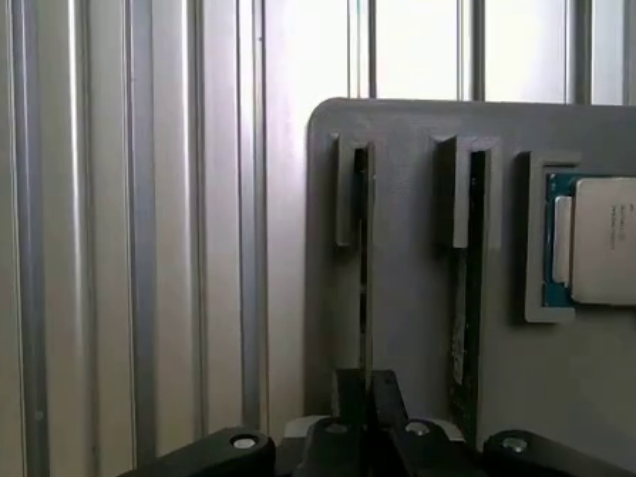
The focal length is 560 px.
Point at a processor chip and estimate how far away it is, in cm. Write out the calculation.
Pixel: (626, 218)
Endpoints: (626, 305), (630, 179)
Size in pixels = sqrt((630 - 626)^2 + (305 - 179)^2) = 126 px
Real size ≈ 4.2 cm
Distance from the camera = focal length * real size / size in pixels = 560 * 4.2 / 126 = 18.7 cm
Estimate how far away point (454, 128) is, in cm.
19.5
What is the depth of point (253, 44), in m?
0.202
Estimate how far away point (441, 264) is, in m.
0.195
